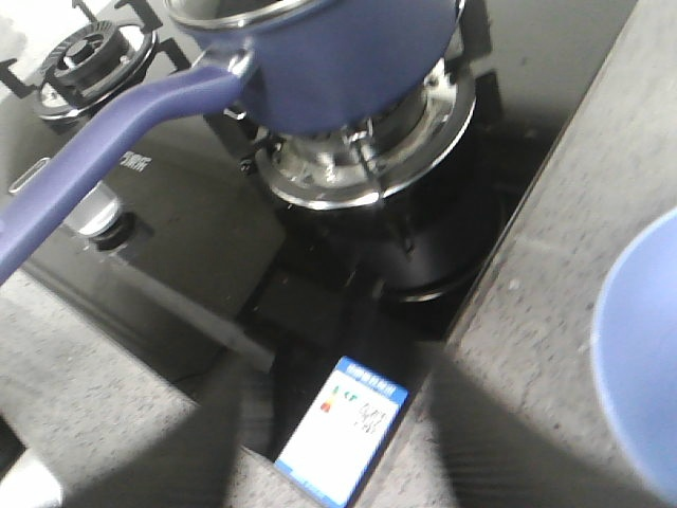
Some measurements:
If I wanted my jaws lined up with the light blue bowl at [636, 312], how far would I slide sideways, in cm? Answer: right: 12.0 centimeters
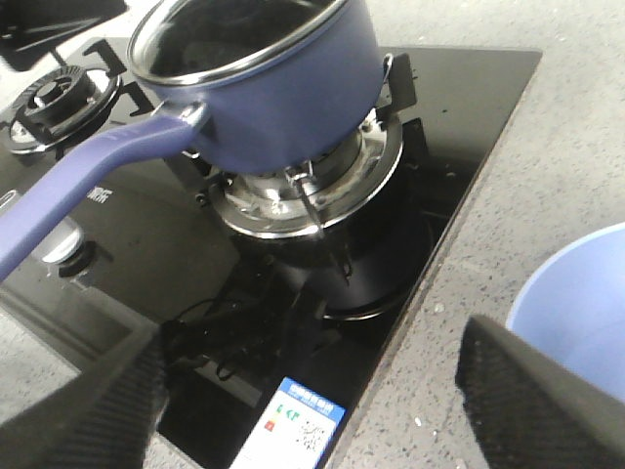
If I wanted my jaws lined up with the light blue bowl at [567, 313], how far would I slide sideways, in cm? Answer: right: 12.3 centimeters
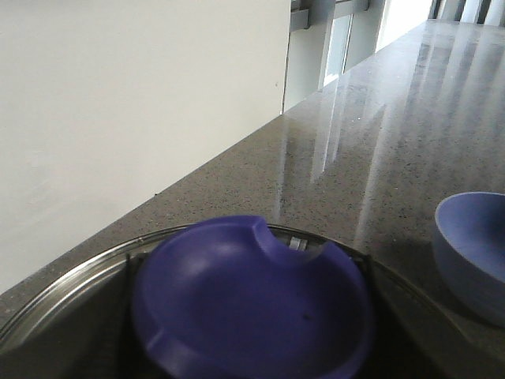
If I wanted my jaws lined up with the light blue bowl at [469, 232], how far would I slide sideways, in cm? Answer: right: 21.9 centimeters
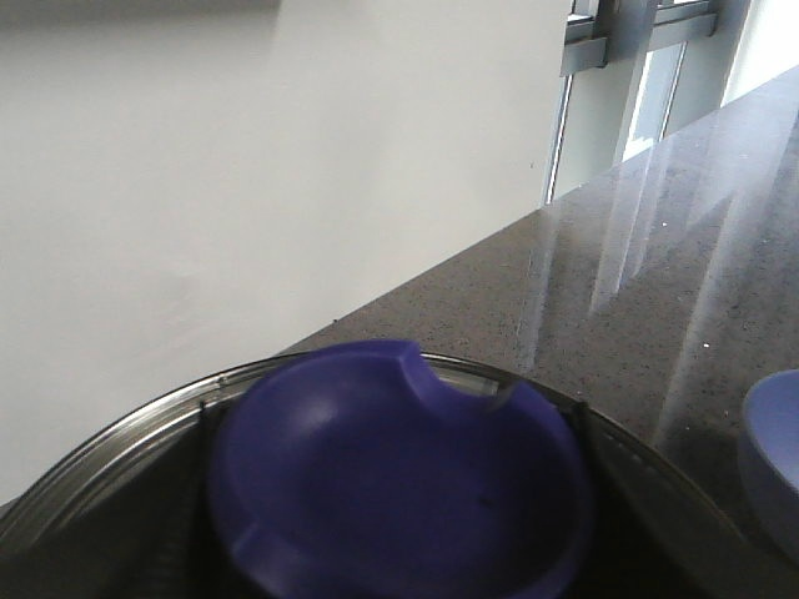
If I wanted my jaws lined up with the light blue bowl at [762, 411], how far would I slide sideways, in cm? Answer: right: 21.8 centimeters
